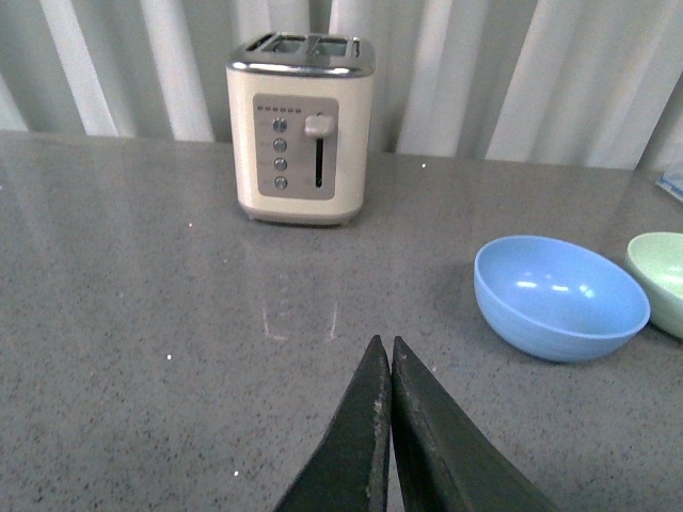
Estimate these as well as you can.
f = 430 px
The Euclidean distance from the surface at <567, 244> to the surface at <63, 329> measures 0.445 m.
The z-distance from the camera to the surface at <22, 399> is 0.293 m.
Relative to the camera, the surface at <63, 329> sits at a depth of 0.350 m.
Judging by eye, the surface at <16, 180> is 0.584 m from the camera.
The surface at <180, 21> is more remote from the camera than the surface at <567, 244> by 0.236 m.
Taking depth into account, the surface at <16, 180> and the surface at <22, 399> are 0.425 m apart.
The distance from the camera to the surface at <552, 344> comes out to 0.303 m.
